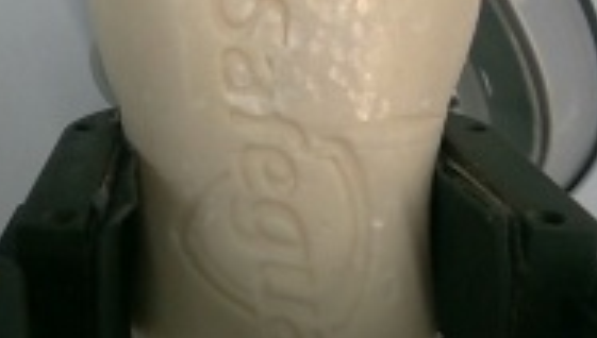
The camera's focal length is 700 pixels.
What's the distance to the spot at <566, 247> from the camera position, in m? 0.071 meters.
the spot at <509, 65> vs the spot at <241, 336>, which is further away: The spot at <509, 65>.
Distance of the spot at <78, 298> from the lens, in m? 0.068 meters.
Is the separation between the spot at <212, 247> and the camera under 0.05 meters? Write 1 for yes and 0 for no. 0
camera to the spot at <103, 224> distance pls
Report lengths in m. 0.070 meters.
